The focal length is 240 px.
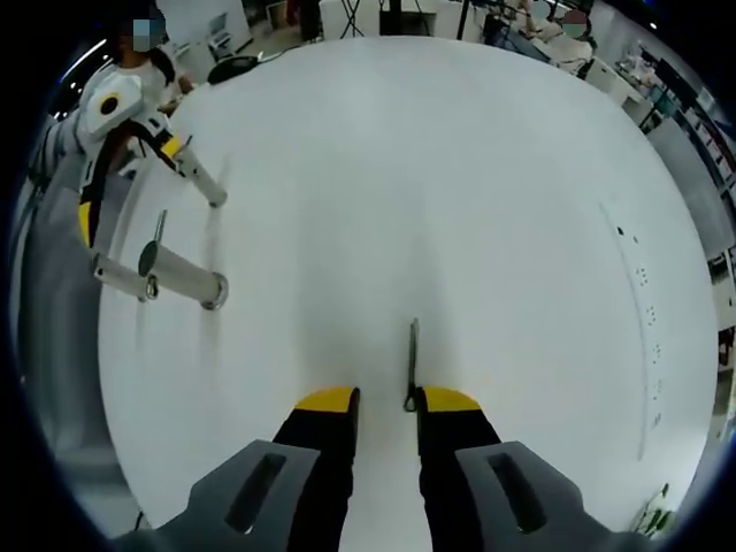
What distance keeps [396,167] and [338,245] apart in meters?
0.077

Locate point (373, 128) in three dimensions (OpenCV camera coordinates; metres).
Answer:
(-0.006, -0.136, 0.186)

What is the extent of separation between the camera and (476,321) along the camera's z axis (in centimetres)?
13.6

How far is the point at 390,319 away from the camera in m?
0.137

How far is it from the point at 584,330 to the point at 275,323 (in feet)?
0.704

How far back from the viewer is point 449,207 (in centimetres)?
15.9

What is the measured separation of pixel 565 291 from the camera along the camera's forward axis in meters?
0.140

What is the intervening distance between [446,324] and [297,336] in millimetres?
87

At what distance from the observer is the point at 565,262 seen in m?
0.146

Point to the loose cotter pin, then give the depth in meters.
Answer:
(411, 358), 0.130 meters

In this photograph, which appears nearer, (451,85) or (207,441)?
(207,441)

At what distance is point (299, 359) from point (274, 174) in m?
0.144

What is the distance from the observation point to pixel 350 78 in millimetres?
222

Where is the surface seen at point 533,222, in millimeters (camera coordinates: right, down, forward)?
(117, -45, 156)

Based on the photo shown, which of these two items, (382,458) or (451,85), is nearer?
(382,458)

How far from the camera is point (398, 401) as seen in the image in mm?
123

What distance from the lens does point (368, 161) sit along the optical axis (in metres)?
0.173

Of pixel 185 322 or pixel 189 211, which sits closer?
pixel 185 322
